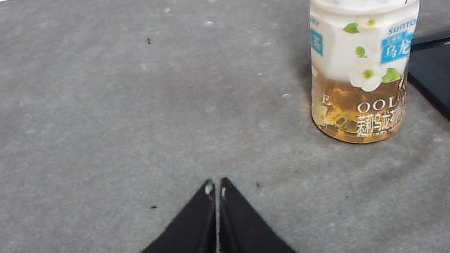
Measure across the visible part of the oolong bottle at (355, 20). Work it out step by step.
True size ≈ 5.9 cm
Edges: (309, 20), (416, 20)
Size in the image = 416 - 309 = 107 px
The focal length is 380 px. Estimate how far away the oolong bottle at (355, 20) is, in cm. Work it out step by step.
Depth = focal length * true size / size in the image = 380 * 5.9 / 107 = 21.0 cm
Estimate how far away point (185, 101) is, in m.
0.342
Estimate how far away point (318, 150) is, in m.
0.270
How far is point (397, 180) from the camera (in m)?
0.240
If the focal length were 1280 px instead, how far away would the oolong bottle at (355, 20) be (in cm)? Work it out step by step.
Depth = focal length * true size / size in the image = 1280 * 5.9 / 107 = 70.6 cm
